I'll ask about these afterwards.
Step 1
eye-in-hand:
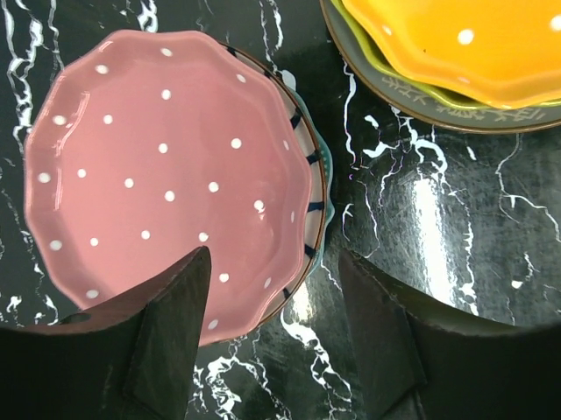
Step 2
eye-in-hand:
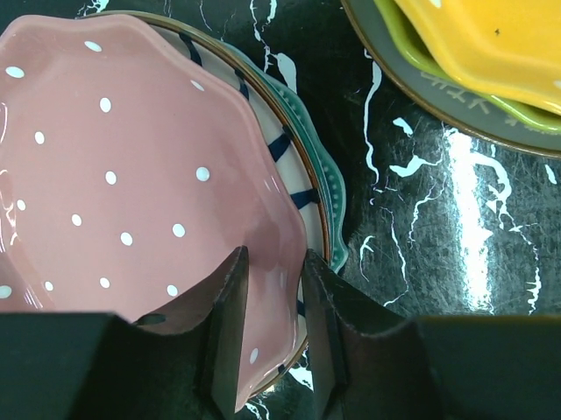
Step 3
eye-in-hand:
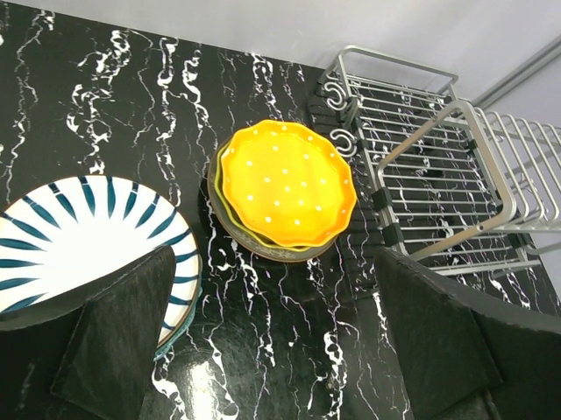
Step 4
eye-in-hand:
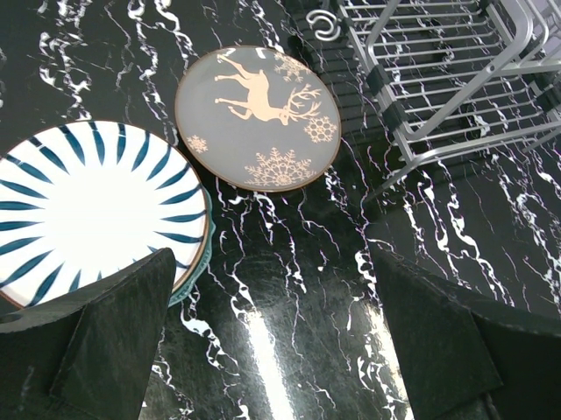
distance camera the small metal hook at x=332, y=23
About 46.2 cm.
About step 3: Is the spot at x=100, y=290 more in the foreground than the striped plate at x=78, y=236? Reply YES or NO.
YES.
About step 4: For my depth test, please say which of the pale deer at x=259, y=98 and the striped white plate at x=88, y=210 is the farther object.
The pale deer.
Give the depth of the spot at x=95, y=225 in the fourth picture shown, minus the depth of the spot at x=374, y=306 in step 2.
24.8 cm.
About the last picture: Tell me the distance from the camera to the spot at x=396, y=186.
About 48.9 cm.
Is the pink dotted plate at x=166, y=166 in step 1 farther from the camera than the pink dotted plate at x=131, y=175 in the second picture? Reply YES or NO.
YES.
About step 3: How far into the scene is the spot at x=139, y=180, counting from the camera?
About 44.8 cm.
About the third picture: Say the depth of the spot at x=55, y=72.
About 46.0 cm.
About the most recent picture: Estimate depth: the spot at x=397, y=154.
About 50.8 cm.
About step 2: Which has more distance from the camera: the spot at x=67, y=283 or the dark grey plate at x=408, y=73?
The spot at x=67, y=283.
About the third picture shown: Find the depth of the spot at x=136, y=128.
About 47.6 cm.
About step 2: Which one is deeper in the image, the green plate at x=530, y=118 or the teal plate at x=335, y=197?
The teal plate.
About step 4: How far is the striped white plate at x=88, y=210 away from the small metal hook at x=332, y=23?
About 38.7 cm.
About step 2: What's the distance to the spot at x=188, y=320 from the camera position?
About 7.1 cm.
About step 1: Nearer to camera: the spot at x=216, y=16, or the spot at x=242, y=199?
The spot at x=242, y=199.
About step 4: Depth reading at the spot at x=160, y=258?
About 12.9 cm.
